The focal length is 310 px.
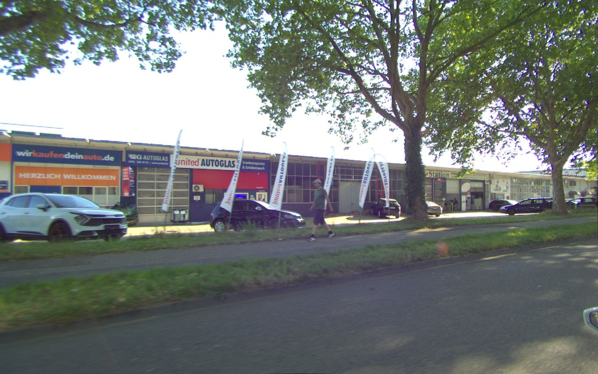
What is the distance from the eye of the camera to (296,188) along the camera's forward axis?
2804cm

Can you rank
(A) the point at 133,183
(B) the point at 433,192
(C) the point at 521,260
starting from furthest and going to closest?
(B) the point at 433,192 → (A) the point at 133,183 → (C) the point at 521,260

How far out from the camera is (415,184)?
13.8m

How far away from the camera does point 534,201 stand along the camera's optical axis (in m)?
27.0

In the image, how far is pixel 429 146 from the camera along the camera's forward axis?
2293 cm

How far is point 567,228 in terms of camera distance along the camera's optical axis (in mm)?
11492

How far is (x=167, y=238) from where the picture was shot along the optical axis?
793cm

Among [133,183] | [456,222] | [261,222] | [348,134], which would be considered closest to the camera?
[261,222]

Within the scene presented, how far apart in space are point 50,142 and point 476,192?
5458 centimetres

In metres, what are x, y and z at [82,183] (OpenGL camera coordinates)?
(-17.22, 0.41, -24.11)

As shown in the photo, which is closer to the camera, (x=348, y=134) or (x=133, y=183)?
(x=348, y=134)

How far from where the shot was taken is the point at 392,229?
1065cm

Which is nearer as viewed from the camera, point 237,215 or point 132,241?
point 132,241

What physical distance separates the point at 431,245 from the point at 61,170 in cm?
2152

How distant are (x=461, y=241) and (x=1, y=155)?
2358 centimetres

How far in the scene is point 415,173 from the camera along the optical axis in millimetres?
13710

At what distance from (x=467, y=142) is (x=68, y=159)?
2922 cm

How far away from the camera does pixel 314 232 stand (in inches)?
385

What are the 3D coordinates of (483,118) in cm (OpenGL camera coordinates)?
(1375, 516, -2320)

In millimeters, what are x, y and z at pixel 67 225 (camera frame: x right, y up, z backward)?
(-6643, -1001, -8726)

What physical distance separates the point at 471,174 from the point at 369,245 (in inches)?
1601

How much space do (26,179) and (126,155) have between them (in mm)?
5407

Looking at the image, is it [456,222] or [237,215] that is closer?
[237,215]
